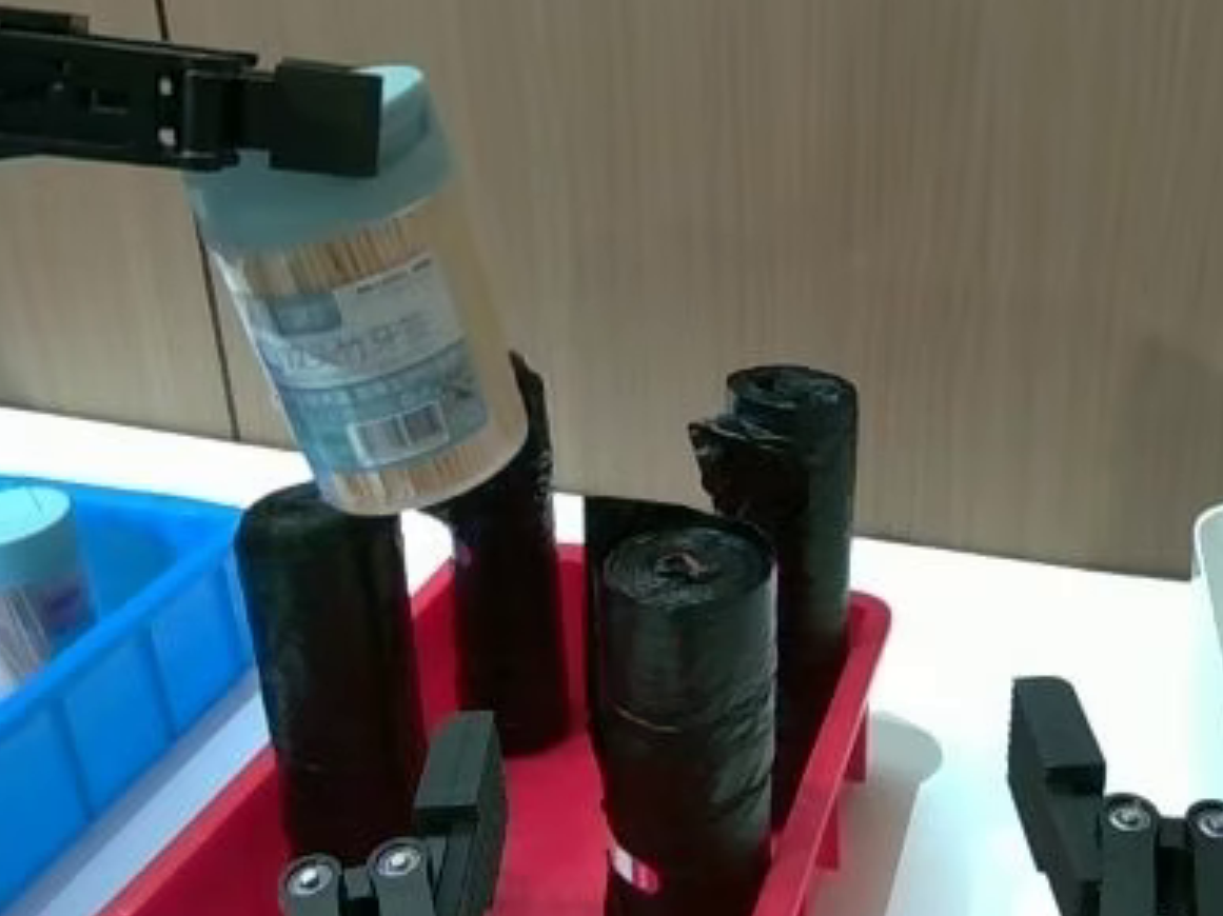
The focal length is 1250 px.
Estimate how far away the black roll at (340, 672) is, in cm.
34.1
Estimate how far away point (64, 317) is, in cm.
78.0
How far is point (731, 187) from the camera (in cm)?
61.3
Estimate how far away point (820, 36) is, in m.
0.572
